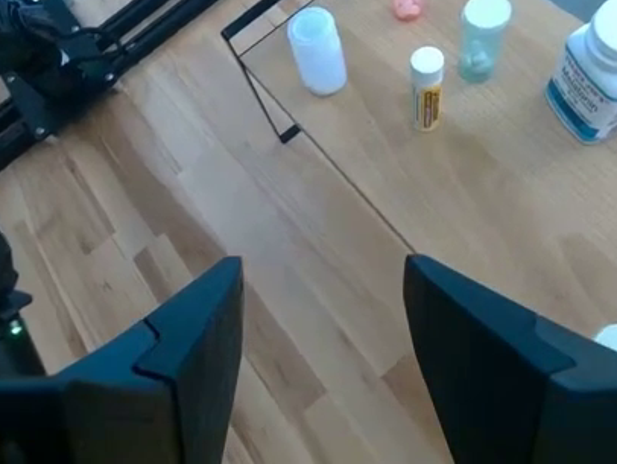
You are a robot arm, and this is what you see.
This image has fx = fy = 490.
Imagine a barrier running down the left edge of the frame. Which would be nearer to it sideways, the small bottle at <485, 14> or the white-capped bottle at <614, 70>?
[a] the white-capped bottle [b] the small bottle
[b]
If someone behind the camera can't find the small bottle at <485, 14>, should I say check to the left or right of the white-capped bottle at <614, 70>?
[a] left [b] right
[a]
